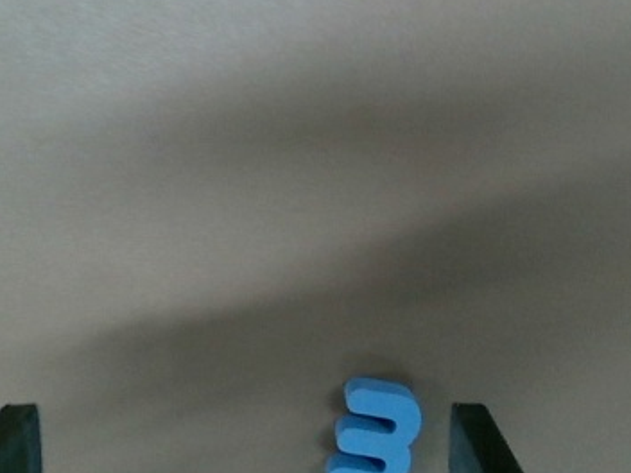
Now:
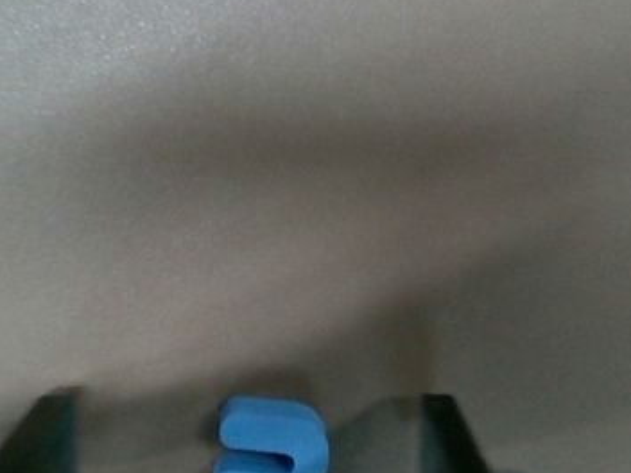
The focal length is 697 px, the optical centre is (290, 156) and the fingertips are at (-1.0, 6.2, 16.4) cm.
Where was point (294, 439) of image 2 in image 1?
[397, 410]
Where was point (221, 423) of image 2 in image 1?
[347, 394]
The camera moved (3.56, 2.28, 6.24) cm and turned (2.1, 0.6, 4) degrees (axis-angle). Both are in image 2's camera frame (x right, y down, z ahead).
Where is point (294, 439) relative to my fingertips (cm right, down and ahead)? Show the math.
Same point in image 1: (397, 410)
Lens distortion: small
Without the rotation = (397, 410) rotated by (-2.1, -0.6, -4) degrees = (410, 431)
Parallax in x = 410 - 294 = 116 px
Pixels from centre = 410 - 290 = 120 px
Depth = (focal length * move right - pixels from centre * move ahead) / parallax = (697 * 3.56 - 120 * 6.24) / 116 = (2481.32 - 748.8) / 116 = 1732.52 / 116 = 14.9 cm
Right of the camera = (x - centre x) * depth / focal length = (294 - 290) * 14.9 / 697 = 0.1 cm
Down from the camera = (y - centre y) * depth / focal length = (439 - 156) * 14.9 / 697 = 6.0 cm
Offset = (right, down, depth) - fingertips = (0.1, 6.0, 14.9) - (-1.0, 6.2, 16.4) = (1.1, -0.2, -1.5) cm
Between the fingers? yes
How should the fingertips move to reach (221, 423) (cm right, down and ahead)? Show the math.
Same point in image 1: (347, 394)
Lens distortion: small
Without the rotation = (347, 394) rotated by (-2.1, -0.6, -4) degrees = (358, 418)
Parallax in x = 358 - 221 = 137 px
Pixels from centre = 358 - 290 = 68 px
Depth = (focal length * move right - pixels from centre * move ahead) / parallax = (697 * 3.56 - 68 * 6.24) / 137 = (2481.32 - 424.32) / 137 = 2057 / 137 = 15.0 cm
Right of the camera = (x - centre x) * depth / focal length = (221 - 290) * 15.0 / 697 = -1.5 cm
Down from the camera = (y - centre y) * depth / focal length = (423 - 156) * 15.0 / 697 = 5.7 cm
Offset = (right, down, depth) - fingertips = (-1.5, 5.7, 15.0) - (-1.0, 6.2, 16.4) = (-0.5, -0.5, -1.4) cm
Between the fingers? yes
